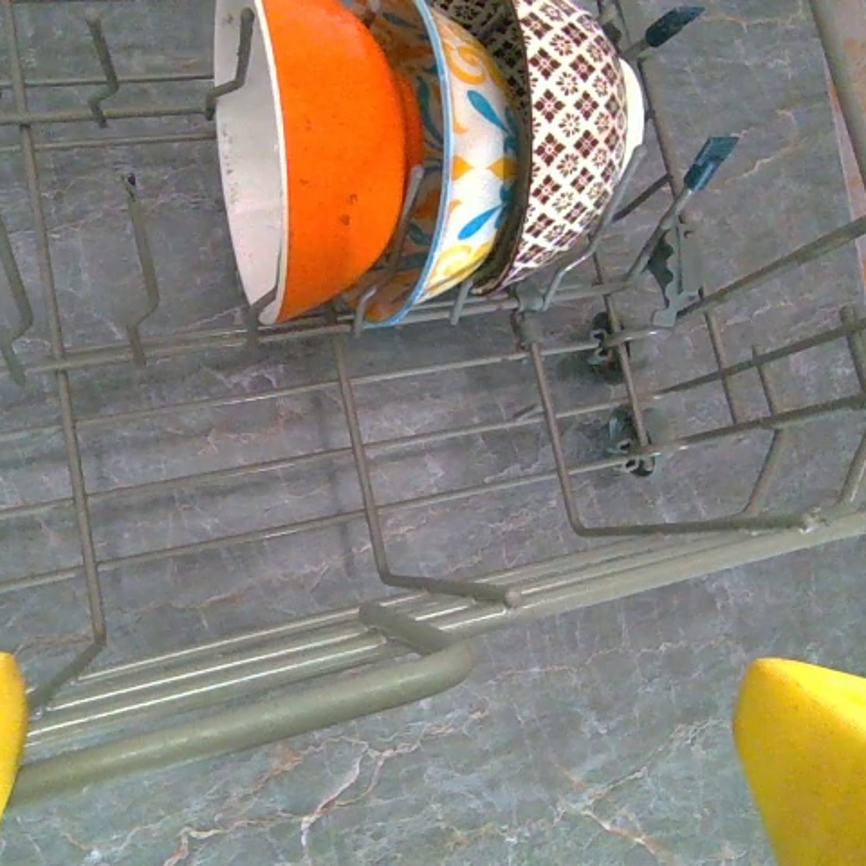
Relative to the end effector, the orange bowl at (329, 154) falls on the left.
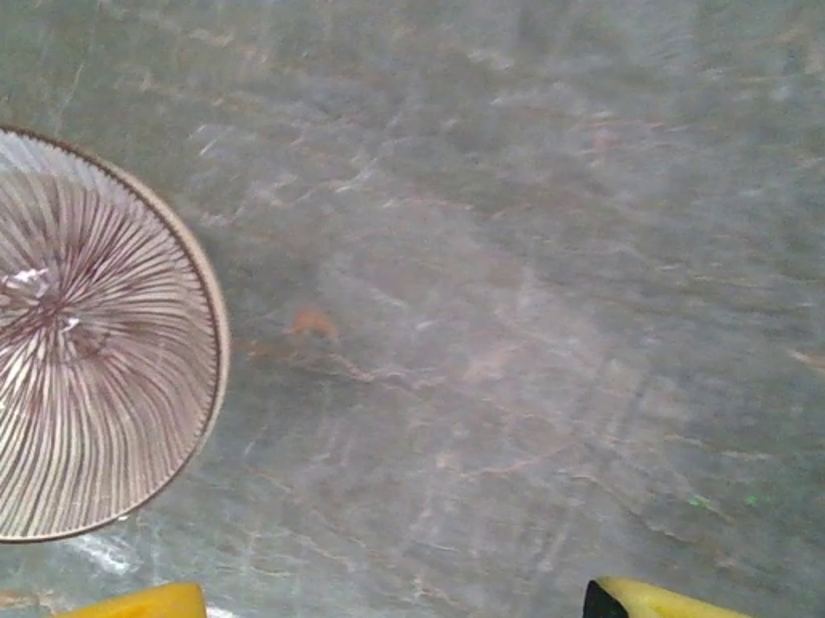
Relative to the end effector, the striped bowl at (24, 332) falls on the left.
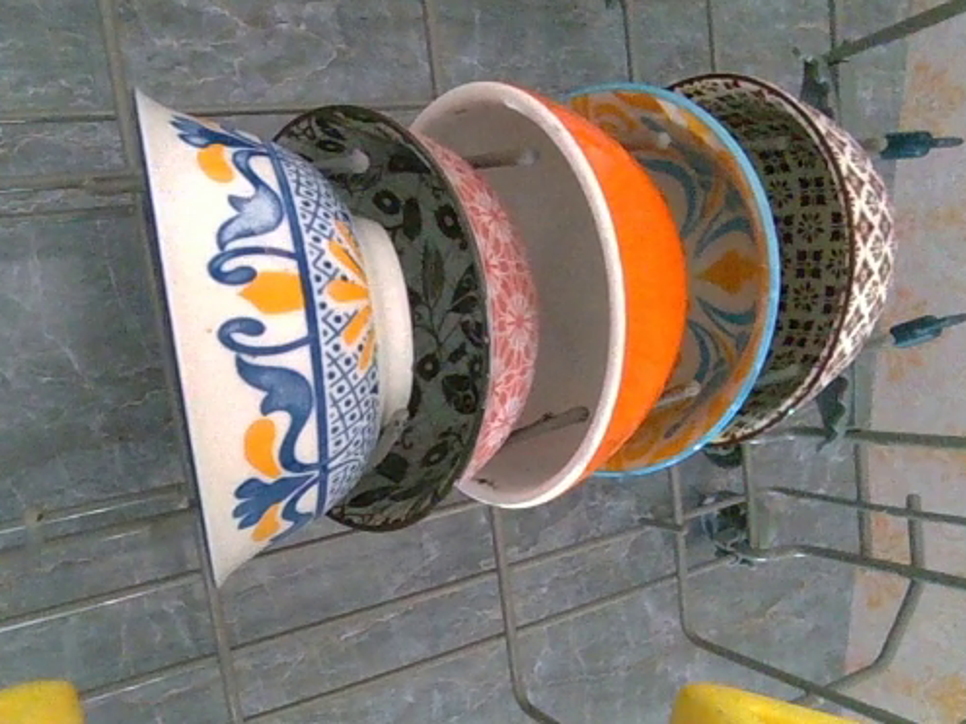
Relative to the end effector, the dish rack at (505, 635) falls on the right.
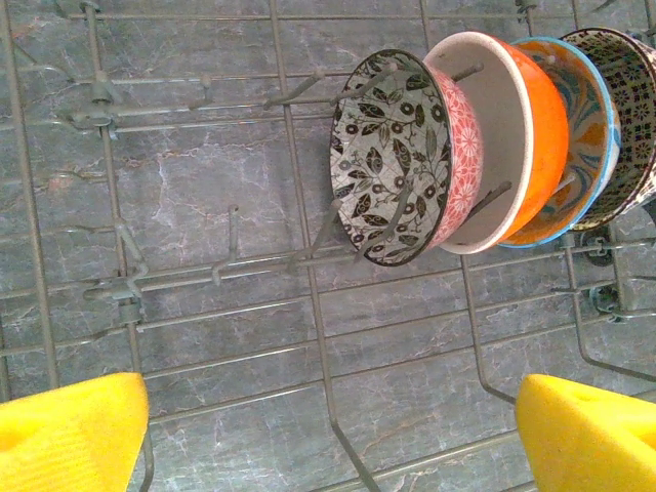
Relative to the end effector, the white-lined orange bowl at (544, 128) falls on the right.
